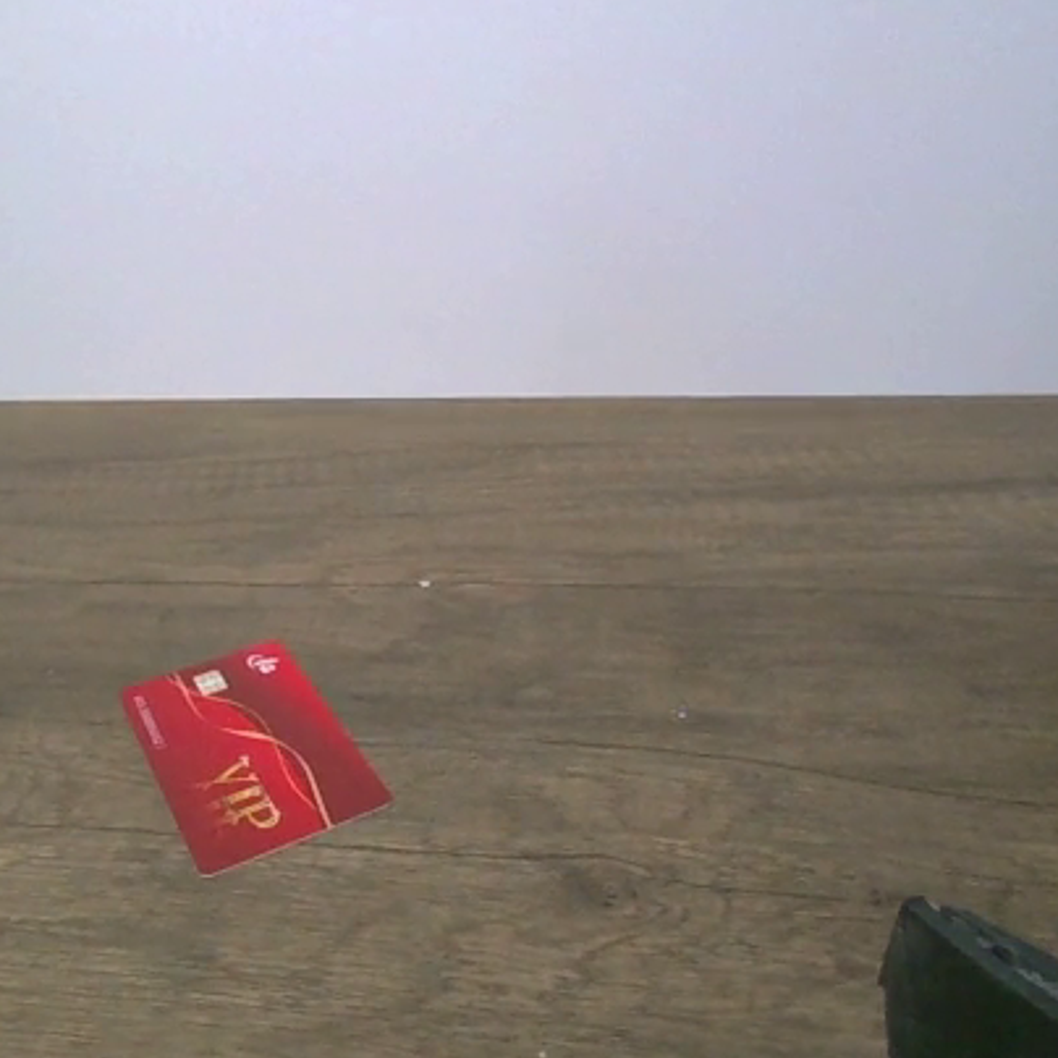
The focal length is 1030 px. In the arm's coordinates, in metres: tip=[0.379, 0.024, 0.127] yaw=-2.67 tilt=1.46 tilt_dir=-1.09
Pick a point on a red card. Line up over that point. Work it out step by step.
Red card: at (257, 771)
Going straight down, the gripper lands: below the picture
Offset right in the picture ≈ -0.046 m
Offset up in the picture ≈ 0.155 m
Picture right, in the arm's axes = (cos(yaw), sin(yaw)) = (cos(-2.67), sin(-2.67)) = (-0.891, -0.454)
Picture up, in the arm's axes = (-sin(yaw), cos(yaw)) = (0.454, -0.891)
Move = offset right · picture right + offset up · picture up = -0.046 · (-0.891, -0.454) + 0.155 · (0.454, -0.891) = (0.111, -0.117) m
Target = tip + move = (0.379, 0.024) + (0.111, -0.117) = (0.490, -0.093) m
Length of the move = √(0.111² + (-0.117)²) = 0.161 m
Lined up before moving (within 0.02 m)? 0.161 ≥ 0.02, so no
